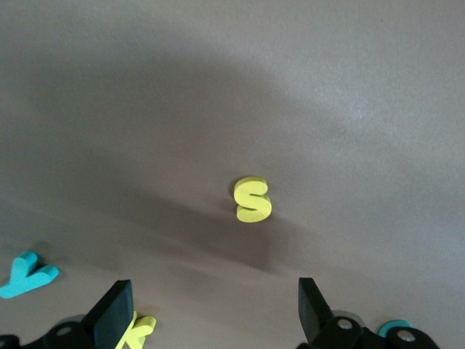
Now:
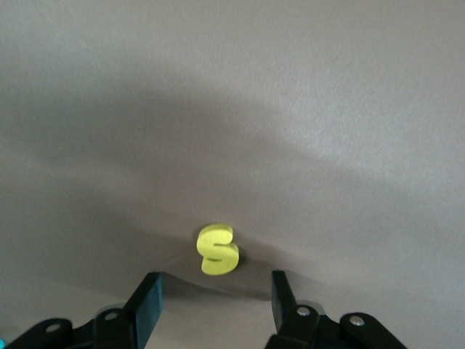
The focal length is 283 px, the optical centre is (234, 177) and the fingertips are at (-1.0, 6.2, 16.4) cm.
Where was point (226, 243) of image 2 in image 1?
[261, 194]
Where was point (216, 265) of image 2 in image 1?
[251, 214]
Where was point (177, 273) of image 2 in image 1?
[213, 219]
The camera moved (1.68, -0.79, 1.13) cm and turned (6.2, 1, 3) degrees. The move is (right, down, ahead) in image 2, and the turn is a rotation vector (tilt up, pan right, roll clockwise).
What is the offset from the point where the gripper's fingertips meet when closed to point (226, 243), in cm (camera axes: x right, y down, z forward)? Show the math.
In image 1: (261, 194)
Lens distortion: small
Corrected for the turn = (261, 194) rotated by (-6.2, -1, -3) degrees = (258, 224)
Disparity in x = 258 - 226 = 32 px
Pixels from centre = 258 - 234 = 24 px
Depth = (focal length * move right - pixels from centre * move ahead) / disparity = (283 * 1.68 - 24 * 1.13) / 32 = (475.44 - 27.12) / 32 = 448.32 / 32 = 14.0 cm
Right of the camera = (x - centre x) * depth / focal length = (226 - 234) * 14.0 / 283 = -0.4 cm
Down from the camera = (y - centre y) * depth / focal length = (243 - 177) * 14.0 / 283 = 3.3 cm
Offset = (right, down, depth) - fingertips = (-0.4, 3.3, 14.0) - (-1.0, 6.2, 16.4) = (0.6, -2.9, -2.4) cm
Between the fingers? no
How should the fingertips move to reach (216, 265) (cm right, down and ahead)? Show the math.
In image 1: (251, 214)
Lens distortion: small
Corrected for the turn = (251, 214) rotated by (-6.2, -1, -3) degrees = (249, 245)
Disparity in x = 249 - 216 = 33 px
Pixels from centre = 249 - 234 = 15 px
Depth = (focal length * move right - pixels from centre * move ahead) / disparity = (283 * 1.68 - 15 * 1.13) / 33 = (475.44 - 16.95) / 33 = 458.49 / 33 = 13.9 cm
Right of the camera = (x - centre x) * depth / focal length = (216 - 234) * 13.9 / 283 = -0.9 cm
Down from the camera = (y - centre y) * depth / focal length = (265 - 177) * 13.9 / 283 = 4.3 cm
Offset = (right, down, depth) - fingertips = (-0.9, 4.3, 13.9) - (-1.0, 6.2, 16.4) = (0.1, -1.9, -2.5) cm
Between the fingers? no
